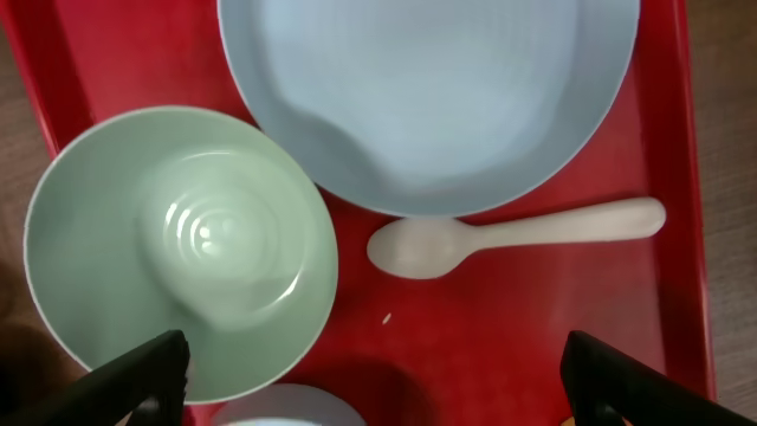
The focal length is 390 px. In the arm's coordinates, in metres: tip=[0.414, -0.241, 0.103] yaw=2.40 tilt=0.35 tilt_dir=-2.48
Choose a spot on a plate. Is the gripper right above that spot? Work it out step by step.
Plate: at (426, 95)
Where the gripper would land: (364, 256)
Error right in the image ≈ 0.030 m
Error up in the image ≈ 0.082 m
Image right, in the arm's axes = (cos(yaw), sin(yaw)) = (cos(2.40), sin(2.40)) = (-0.737, 0.675)
Image up, in the arm's axes = (-sin(yaw), cos(yaw)) = (-0.675, -0.737)
Move = error right * image right + error up * image up = 0.030 * (-0.737, 0.675) + 0.082 * (-0.675, -0.737) = (-0.077, -0.040) m
Goal = tip + move = (0.414, -0.241) + (-0.077, -0.040) = (0.337, -0.281) m
Distance to move = sqrt((-0.077)^2 + (-0.040)^2) = 0.087 m
Lined up (within 0.02 m)? 0.087 >= 0.02, so no
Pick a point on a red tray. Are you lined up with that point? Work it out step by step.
Red tray: at (521, 343)
Where the gripper would land: (364, 256)
Error right in the image ≈ 0.088 m
Error up in the image ≈ -0.051 m
Image right, in the arm's axes = (cos(yaw), sin(yaw)) = (cos(2.40), sin(2.40)) = (-0.737, 0.675)
Image up, in the arm's axes = (-sin(yaw), cos(yaw)) = (-0.675, -0.737)
Move = error right * image right + error up * image up = 0.088 * (-0.737, 0.675) + (-0.051) * (-0.675, -0.737) = (-0.030, 0.097) m
Goal = tip + move = (0.414, -0.241) + (-0.030, 0.097) = (0.384, -0.144) m
Distance to move = sqrt((-0.030)^2 + 0.097^2) = 0.102 m
Lined up (within 0.02 m)? 0.102 >= 0.02, so no
